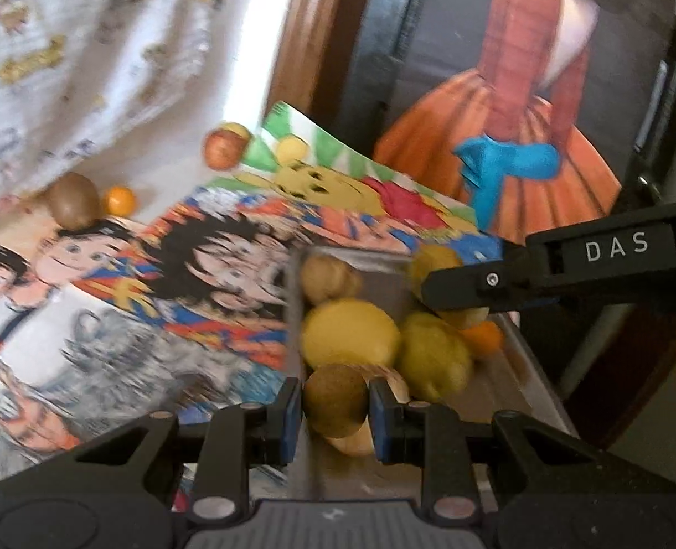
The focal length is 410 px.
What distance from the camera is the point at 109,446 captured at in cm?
7.4

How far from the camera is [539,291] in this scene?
0.121 metres

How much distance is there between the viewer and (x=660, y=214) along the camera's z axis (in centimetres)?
8.8

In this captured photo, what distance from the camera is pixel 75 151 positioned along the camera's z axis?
1.065 ft

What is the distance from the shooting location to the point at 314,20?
0.542m

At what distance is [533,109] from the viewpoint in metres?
0.755

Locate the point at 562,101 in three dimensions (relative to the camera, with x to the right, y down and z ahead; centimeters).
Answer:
(48.3, -37.8, 73.7)

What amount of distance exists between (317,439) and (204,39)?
1.562 feet

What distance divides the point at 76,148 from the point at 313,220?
0.265 metres

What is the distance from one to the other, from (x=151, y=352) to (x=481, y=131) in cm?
78.1

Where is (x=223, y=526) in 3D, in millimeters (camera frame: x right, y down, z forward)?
(-18, 39, 54)

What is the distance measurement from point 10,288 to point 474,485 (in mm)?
327

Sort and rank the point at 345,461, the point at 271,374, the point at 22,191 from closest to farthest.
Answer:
the point at 345,461 → the point at 271,374 → the point at 22,191

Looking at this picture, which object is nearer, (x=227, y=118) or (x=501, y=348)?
(x=501, y=348)

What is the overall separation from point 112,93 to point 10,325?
0.835ft

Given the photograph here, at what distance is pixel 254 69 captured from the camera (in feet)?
1.958

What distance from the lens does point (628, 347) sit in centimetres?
79.2

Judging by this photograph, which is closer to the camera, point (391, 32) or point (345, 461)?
point (345, 461)

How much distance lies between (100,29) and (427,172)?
0.701 metres

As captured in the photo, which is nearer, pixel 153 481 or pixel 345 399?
pixel 153 481

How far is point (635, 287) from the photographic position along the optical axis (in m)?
0.104

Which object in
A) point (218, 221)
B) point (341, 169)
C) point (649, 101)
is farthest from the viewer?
point (649, 101)

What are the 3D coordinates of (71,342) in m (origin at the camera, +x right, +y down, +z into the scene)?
(-0.166, 0.041, 0.215)
